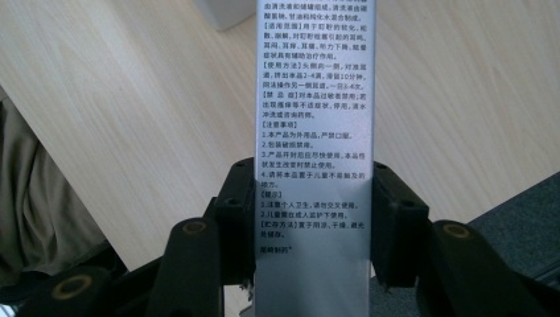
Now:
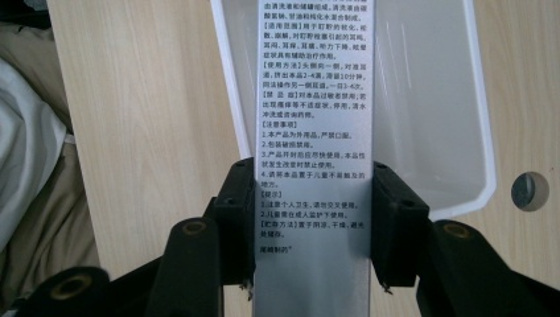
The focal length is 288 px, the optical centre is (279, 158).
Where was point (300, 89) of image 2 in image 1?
moved
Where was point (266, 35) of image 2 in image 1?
moved
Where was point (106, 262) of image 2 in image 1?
[70, 172]
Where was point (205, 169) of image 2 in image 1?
[132, 30]
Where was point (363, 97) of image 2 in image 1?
moved
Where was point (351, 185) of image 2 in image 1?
moved
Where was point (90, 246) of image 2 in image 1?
[68, 185]
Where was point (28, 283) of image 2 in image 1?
[26, 244]
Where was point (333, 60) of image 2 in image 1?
moved
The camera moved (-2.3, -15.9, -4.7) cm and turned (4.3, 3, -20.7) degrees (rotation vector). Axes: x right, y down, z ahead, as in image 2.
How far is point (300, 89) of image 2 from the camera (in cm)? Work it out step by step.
Match in image 1: it moved, so can't triangulate
Depth by eye ≈ 8.6 cm
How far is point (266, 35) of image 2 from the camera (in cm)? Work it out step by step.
Match in image 1: it moved, so can't triangulate
Depth by eye ≈ 8.6 cm
